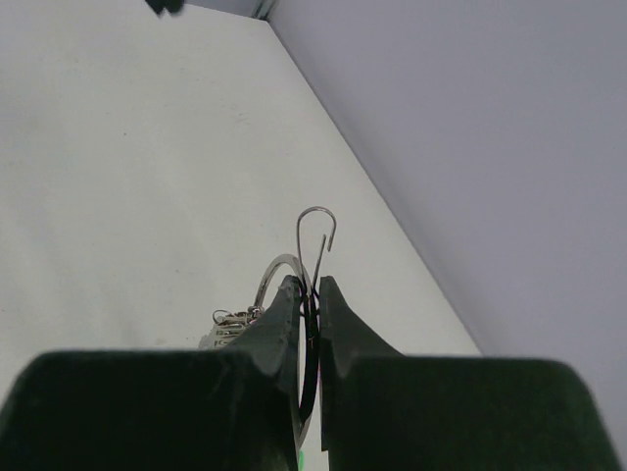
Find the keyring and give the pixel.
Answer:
(284, 267)

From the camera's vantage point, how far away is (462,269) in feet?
2.33

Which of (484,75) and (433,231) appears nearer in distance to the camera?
(484,75)

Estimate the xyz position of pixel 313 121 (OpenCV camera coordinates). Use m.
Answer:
(-0.002, -0.231, 0.754)

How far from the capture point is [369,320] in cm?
57.0

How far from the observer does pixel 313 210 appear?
0.60 meters

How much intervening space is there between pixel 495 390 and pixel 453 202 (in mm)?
704

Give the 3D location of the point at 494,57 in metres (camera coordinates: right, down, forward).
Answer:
(0.281, -0.283, 0.591)

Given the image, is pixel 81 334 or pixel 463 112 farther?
pixel 463 112

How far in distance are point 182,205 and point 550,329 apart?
0.61m

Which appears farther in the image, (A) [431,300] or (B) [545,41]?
(A) [431,300]

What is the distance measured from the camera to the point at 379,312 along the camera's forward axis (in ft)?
1.94

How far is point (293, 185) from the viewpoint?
2.033 ft

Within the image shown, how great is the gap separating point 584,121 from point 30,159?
70.2cm

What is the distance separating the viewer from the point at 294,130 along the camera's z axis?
2.284 feet

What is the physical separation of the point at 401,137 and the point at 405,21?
200 millimetres

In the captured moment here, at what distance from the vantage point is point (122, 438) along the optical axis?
1.19 inches

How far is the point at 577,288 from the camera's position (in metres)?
0.59
